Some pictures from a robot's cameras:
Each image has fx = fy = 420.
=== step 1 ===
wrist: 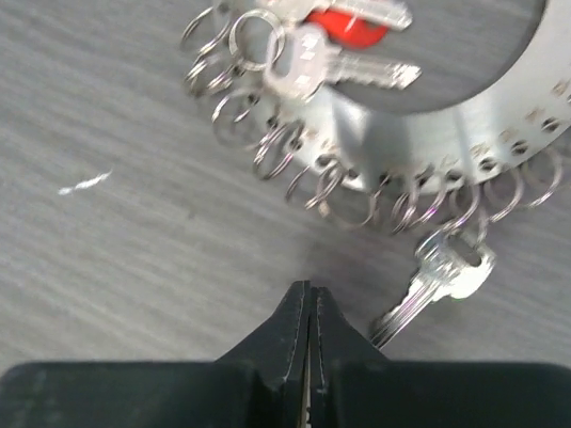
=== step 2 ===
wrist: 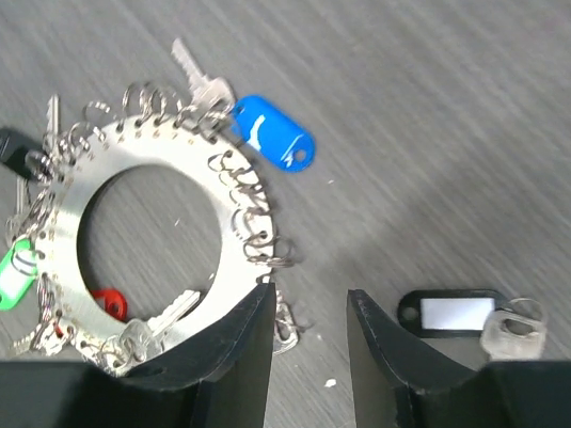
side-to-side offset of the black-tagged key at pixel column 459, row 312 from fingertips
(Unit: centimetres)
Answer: Looks like 7 cm to the right.
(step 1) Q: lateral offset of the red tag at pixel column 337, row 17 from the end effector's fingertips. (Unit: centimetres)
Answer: I'd say 1 cm to the right.
